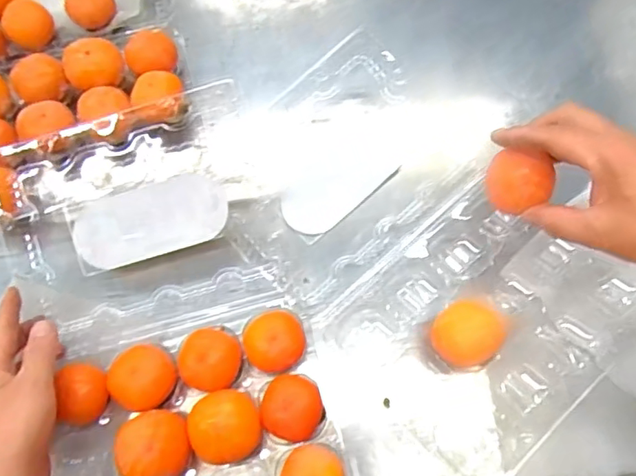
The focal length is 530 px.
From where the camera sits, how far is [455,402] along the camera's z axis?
470mm

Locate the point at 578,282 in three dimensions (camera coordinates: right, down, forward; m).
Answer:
(0.227, 0.039, 0.462)

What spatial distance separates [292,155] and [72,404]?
0.979ft

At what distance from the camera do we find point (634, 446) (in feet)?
1.455

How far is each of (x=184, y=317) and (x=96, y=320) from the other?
3.01 inches

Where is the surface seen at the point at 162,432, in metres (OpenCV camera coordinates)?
(-0.121, 0.150, 0.410)

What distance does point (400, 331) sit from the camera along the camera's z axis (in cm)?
47.4

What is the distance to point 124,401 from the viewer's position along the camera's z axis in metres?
0.419

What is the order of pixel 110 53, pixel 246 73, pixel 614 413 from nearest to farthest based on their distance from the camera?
pixel 614 413
pixel 110 53
pixel 246 73

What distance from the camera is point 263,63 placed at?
579mm

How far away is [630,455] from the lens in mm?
442

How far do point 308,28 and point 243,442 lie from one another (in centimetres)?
43.0

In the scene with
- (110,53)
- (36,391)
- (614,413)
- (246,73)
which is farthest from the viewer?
(246,73)

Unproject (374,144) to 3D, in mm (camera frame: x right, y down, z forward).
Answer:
(58, -96, 544)

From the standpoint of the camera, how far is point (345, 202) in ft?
1.715

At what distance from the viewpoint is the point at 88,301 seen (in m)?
0.493

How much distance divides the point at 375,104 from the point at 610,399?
34.8 cm

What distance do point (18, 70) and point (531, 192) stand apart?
0.479m

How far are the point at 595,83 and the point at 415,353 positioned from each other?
35.2 centimetres

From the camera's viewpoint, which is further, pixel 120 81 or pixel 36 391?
pixel 120 81

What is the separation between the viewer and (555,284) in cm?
46.6

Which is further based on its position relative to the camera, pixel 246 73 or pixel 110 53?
pixel 246 73

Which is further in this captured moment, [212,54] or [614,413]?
[212,54]
